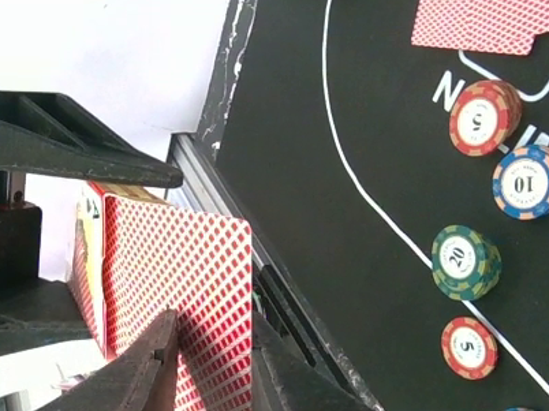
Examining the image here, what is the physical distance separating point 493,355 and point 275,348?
27.7cm

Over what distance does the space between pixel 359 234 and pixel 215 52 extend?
33.1cm

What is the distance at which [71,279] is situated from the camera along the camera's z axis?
0.24 metres

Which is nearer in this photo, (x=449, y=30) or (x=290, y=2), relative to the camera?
(x=449, y=30)

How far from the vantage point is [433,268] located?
363 mm

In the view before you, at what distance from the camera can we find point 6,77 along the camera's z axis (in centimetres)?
61.8

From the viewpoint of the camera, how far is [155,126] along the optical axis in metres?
0.75

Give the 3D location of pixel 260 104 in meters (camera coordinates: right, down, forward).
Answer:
(-0.017, -0.106, 0.582)

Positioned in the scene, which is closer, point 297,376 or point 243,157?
point 297,376

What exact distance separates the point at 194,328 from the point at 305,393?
6.2cm

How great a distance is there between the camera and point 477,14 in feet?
1.16

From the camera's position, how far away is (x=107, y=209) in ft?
0.61

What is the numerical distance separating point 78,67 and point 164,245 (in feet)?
1.87

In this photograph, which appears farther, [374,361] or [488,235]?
[374,361]

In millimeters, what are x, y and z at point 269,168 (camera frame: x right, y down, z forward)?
(-6, -38, 572)

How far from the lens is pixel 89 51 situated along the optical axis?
25.32 inches

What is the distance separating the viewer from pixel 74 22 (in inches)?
24.20

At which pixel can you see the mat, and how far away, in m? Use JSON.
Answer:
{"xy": [391, 328], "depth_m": 0.430}
